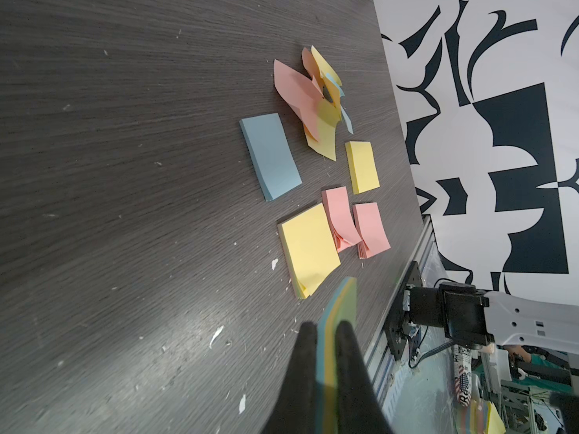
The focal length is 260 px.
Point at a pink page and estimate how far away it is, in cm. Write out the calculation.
Location: (336, 204)
Edges: (332, 189), (349, 247)
Apparent size = √((349 - 332)² + (247 - 189)²) = 60 px
Real size ≈ 7.5 cm
Distance = focal length × real size / apparent size = 260 × 7.5 / 60 = 32.5 cm
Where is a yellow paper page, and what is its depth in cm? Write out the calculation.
Location: (312, 258)
Edges: (298, 214), (320, 284)
Apparent size = √((320 - 298)² + (284 - 214)²) = 73 px
Real size ≈ 7.7 cm
Distance = focal length × real size / apparent size = 260 × 7.7 / 73 = 27.4 cm
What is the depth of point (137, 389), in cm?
15.6
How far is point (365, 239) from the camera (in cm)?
39.7
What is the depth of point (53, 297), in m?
0.132
